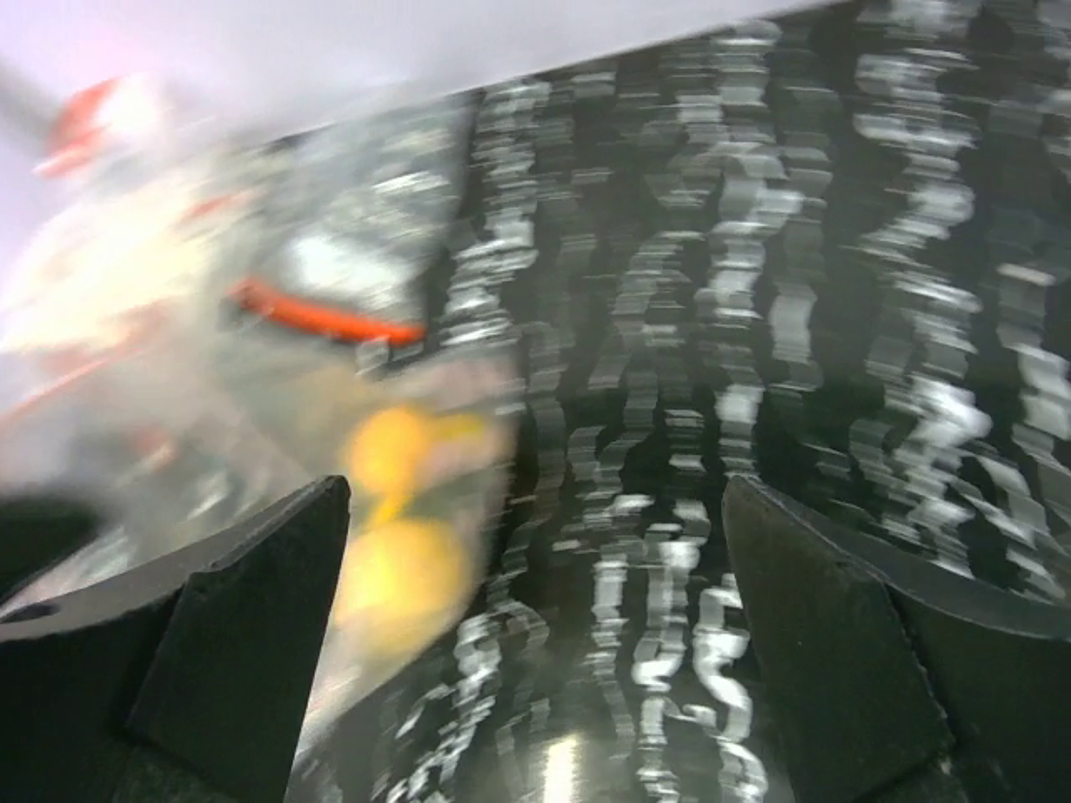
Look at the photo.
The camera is forty-four centimetres above the tabletop.
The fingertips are thirty-one centimetres off the tabletop.
